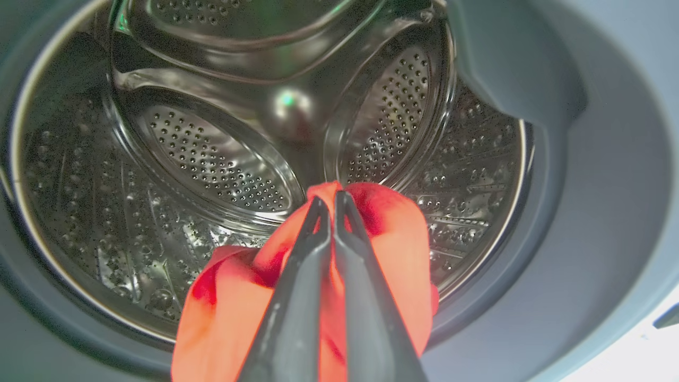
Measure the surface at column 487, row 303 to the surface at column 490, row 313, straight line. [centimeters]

0.9 centimeters

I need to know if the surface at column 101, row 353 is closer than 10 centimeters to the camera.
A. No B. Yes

A. No

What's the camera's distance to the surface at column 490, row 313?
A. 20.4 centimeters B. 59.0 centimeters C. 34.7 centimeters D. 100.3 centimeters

A. 20.4 centimeters

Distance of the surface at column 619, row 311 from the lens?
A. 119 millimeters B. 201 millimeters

A. 119 millimeters

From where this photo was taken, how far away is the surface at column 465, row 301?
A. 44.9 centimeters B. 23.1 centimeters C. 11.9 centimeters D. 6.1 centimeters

B. 23.1 centimeters

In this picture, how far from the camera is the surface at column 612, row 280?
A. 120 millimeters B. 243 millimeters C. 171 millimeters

A. 120 millimeters

